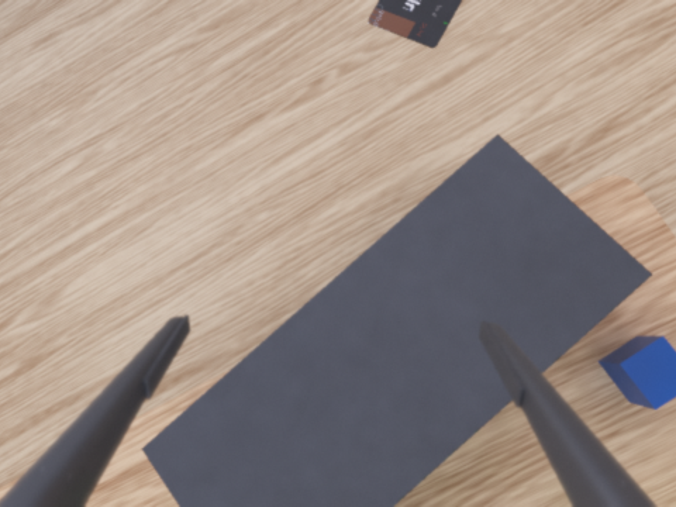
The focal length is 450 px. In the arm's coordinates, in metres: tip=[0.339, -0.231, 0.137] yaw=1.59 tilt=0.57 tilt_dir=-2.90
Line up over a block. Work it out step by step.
Block: at (648, 371)
Spot straight below the gripper: (368, 332)
Error right in the picture ≈ 0.141 m
Error up in the picture ≈ -0.017 m
Picture right, in the arm's axes = (cos(yaw), sin(yaw)) = (cos(1.59), sin(1.59)) = (-0.019, 1.000)
Picture up, in the arm's axes = (-sin(yaw), cos(yaw)) = (-1.000, -0.019)
Move = error right × picture right + error up × picture up = 0.141 × (-0.019, 1.000) + (-0.017) × (-1.000, -0.019) = (0.014, 0.141) m
Goal = tip + move = (0.339, -0.231) + (0.014, 0.141) = (0.353, -0.090) m
Length of the move = √(0.014² + 0.141²) = 0.142 m
Lined up before moving (within 0.02 m)? 0.142 ≥ 0.02, so no
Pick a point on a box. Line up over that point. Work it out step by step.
Box: at (400, 348)
Spot straight below the gripper: (368, 332)
Error right in the picture ≈ 0.015 m
Error up in the picture ≈ -0.007 m
Picture right, in the arm's axes = (cos(yaw), sin(yaw)) = (cos(1.59), sin(1.59)) = (-0.019, 1.000)
Picture up, in the arm's axes = (-sin(yaw), cos(yaw)) = (-1.000, -0.019)
Move = error right × picture right + error up × picture up = 0.015 × (-0.019, 1.000) + (-0.007) × (-1.000, -0.019) = (0.007, 0.015) m
Goal = tip + move = (0.339, -0.231) + (0.007, 0.015) = (0.346, -0.216) m
Length of the move = √(0.007² + 0.015²) = 0.017 m
Lined up before moving (within 0.02 m)? 0.017 < 0.02, so yes
